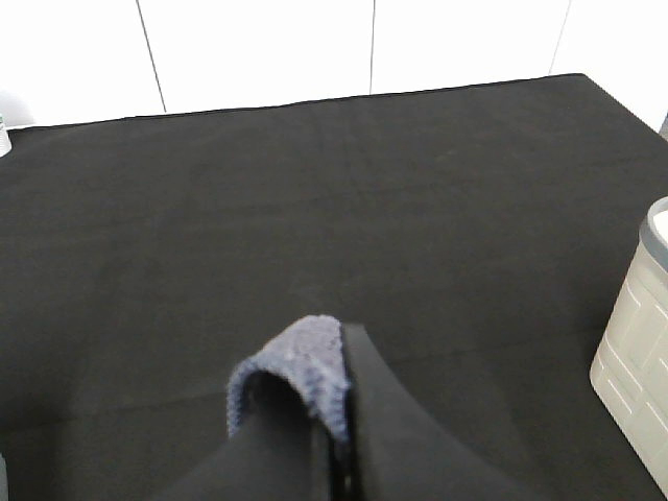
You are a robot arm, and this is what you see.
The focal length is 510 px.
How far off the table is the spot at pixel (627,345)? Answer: Its height is 9 centimetres.
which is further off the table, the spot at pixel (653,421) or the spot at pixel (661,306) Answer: It's the spot at pixel (661,306).
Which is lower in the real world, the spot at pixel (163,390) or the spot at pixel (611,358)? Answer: It's the spot at pixel (163,390).
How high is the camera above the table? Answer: It's 48 centimetres up.
